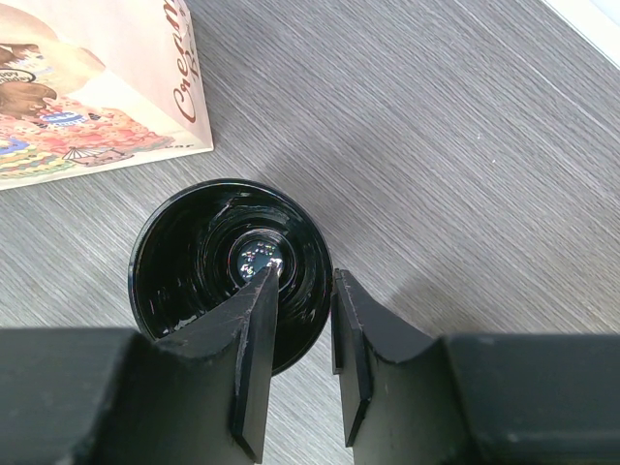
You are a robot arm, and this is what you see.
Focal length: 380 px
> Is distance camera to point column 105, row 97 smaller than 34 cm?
Yes
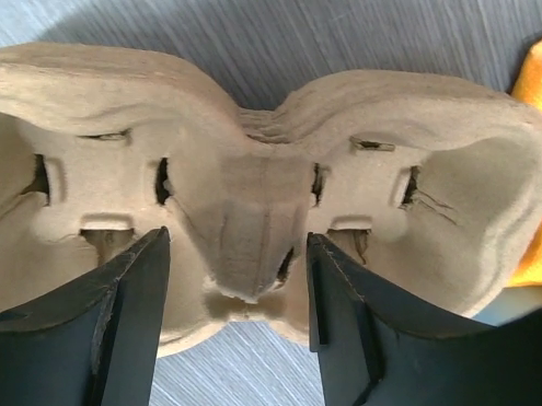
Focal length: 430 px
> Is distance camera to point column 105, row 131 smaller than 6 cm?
No
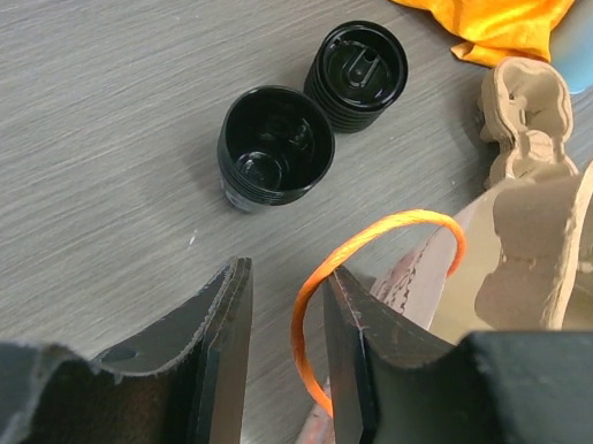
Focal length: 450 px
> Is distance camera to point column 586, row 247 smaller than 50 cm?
Yes
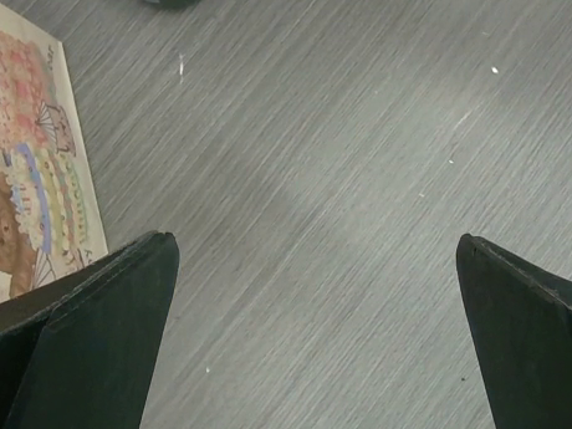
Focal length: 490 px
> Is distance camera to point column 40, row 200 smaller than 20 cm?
No
